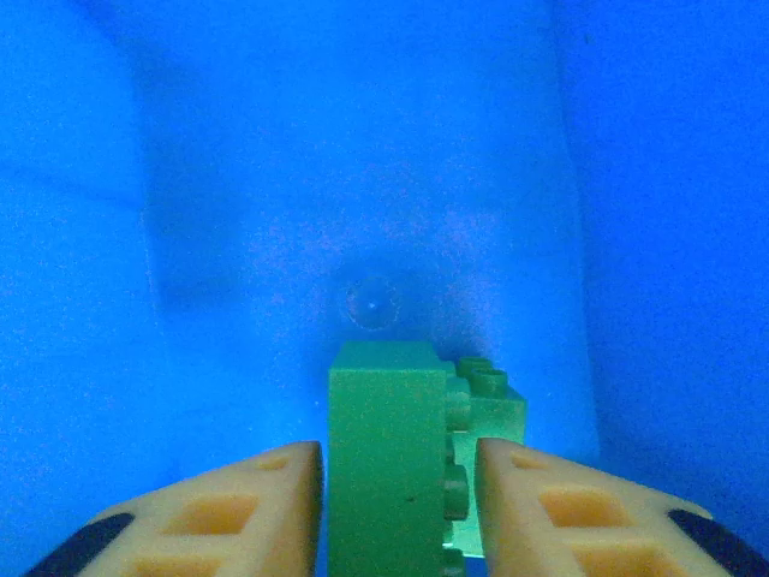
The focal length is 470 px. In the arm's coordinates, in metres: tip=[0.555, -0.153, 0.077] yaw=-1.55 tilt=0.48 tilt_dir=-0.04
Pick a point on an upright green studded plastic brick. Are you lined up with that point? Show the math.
Upright green studded plastic brick: pixel (385, 470)
Where the gripper would land: (396, 466)
Gap right in the image ≈ -0.003 m
Gap up in the image ≈ 0.006 m
Image right, in the arm's axes = (cos(yaw), sin(yaw)) = (cos(-1.55), sin(-1.55)) = (0.021, -1.000)
Image up, in the arm's axes = (-sin(yaw), cos(yaw)) = (1.000, 0.021)
Move = gap right × image right + gap up × image up = -0.003 × (0.021, -1.000) + 0.006 × (1.000, 0.021) = (0.006, 0.003) m
New position = tip + move = (0.555, -0.153) + (0.006, 0.003) = (0.561, -0.150) m
Length of the move = √(0.006² + 0.003²) = 0.007 m
Lined up (within 0.02 m)? 0.007 < 0.02, so yes
